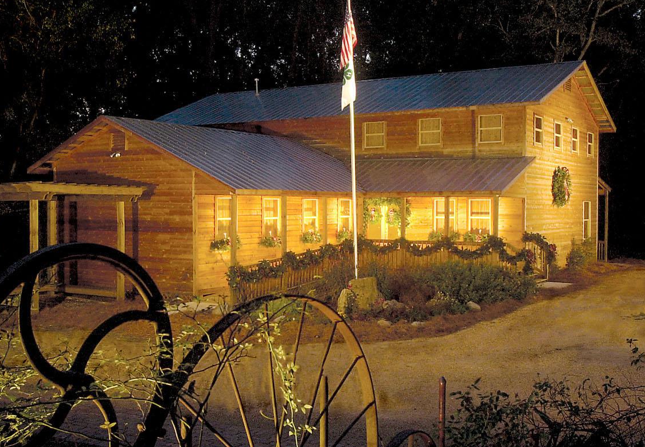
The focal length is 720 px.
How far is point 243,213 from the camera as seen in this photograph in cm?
2207

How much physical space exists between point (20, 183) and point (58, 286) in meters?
4.83

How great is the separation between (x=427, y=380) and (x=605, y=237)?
952 inches

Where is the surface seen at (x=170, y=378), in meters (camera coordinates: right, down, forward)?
(-0.79, 0.81, 3.73)

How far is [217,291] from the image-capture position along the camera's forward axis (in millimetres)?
20896

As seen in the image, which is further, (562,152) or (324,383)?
(562,152)

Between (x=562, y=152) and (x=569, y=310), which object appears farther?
(x=562, y=152)

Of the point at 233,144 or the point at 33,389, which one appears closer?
the point at 33,389

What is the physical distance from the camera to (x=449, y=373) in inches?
452

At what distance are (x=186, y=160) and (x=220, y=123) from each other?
37.7ft

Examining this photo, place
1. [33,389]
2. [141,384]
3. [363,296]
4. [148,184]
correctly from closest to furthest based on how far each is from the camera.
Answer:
1. [141,384]
2. [33,389]
3. [363,296]
4. [148,184]

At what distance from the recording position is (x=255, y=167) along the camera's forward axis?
2207 cm

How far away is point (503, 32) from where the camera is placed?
42.5 m

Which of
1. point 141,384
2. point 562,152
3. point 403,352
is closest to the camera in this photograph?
point 141,384

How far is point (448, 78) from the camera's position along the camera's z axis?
2972 centimetres

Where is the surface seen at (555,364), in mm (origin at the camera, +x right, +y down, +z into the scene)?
(3883, 2349, 12099)

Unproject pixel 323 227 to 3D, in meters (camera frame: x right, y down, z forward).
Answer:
(0.02, 0.14, 25.85)

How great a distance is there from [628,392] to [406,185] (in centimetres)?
1516

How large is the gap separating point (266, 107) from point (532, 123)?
11606mm

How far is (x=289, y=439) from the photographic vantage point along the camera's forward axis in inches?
323

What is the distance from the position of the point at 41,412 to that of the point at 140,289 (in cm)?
80

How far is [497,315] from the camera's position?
677 inches

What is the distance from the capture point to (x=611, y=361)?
12.2 meters
